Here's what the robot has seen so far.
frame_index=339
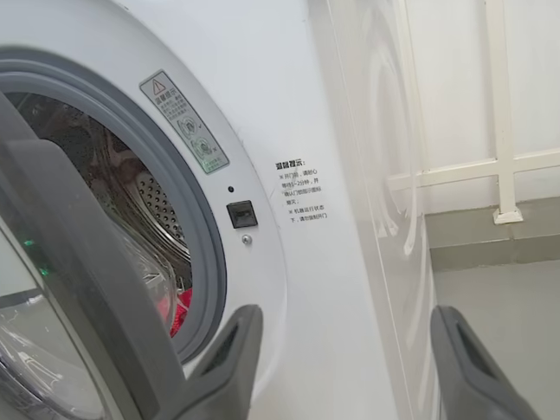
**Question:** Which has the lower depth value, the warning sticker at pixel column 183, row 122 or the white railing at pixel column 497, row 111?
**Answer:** The warning sticker

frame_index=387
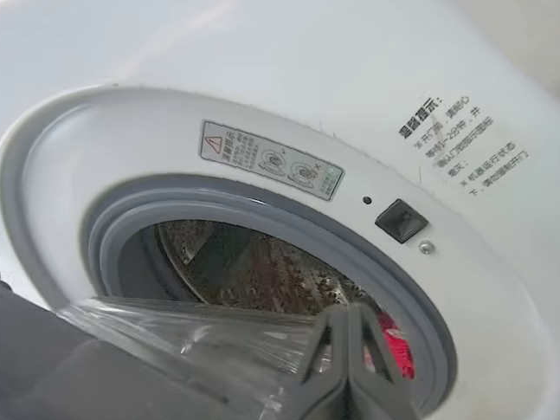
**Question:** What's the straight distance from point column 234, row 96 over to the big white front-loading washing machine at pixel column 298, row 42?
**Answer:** About 41 millimeters

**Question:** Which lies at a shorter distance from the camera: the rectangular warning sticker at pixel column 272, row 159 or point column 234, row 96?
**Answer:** Point column 234, row 96

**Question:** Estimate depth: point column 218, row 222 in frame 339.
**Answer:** About 386 millimeters

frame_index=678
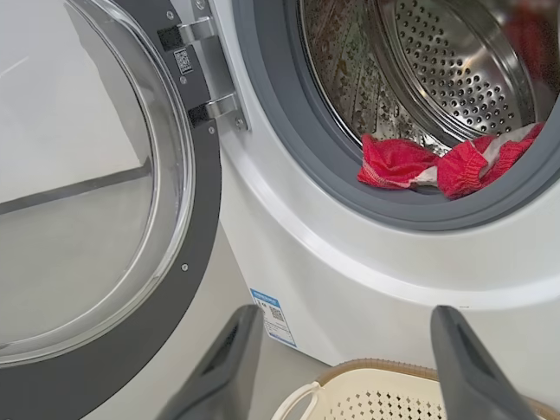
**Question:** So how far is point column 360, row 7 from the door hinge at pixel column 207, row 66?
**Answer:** About 365 millimeters

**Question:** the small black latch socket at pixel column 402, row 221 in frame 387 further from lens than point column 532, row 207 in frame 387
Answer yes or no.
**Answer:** Yes

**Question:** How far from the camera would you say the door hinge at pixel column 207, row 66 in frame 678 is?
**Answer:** About 488 millimeters

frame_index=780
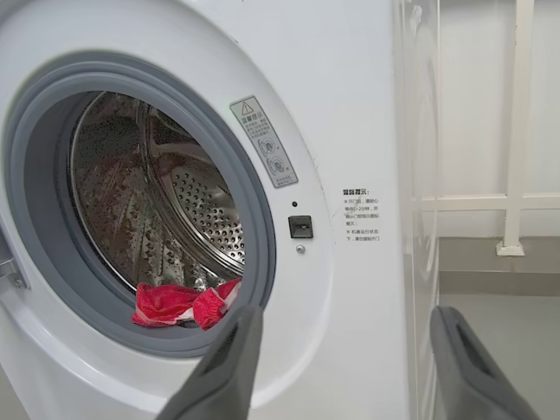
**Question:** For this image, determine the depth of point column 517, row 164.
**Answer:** About 1171 millimeters

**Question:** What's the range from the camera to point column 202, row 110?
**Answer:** About 418 millimeters

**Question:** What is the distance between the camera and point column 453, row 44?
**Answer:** About 1264 millimeters

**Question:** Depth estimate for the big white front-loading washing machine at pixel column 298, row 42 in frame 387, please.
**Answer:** About 179 millimeters

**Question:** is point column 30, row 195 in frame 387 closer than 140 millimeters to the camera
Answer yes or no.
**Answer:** No

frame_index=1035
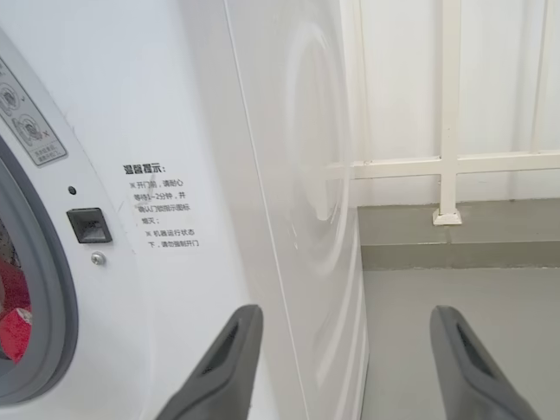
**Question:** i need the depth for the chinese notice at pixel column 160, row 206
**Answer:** About 234 millimeters

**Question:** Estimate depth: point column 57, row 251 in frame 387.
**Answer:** About 403 millimeters

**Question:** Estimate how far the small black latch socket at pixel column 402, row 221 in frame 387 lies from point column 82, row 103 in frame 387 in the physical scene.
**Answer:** About 188 millimeters

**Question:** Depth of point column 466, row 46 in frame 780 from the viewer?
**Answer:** About 1249 millimeters

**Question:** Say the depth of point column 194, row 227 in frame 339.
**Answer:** About 389 millimeters

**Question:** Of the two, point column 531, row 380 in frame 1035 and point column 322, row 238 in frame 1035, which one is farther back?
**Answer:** Point column 531, row 380 in frame 1035

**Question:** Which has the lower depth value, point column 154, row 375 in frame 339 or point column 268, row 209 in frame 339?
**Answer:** Point column 154, row 375 in frame 339

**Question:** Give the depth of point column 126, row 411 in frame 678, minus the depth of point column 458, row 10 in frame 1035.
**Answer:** -296 millimeters

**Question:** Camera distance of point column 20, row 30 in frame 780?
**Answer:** About 469 millimeters

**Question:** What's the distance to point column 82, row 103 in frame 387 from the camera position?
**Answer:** About 259 millimeters

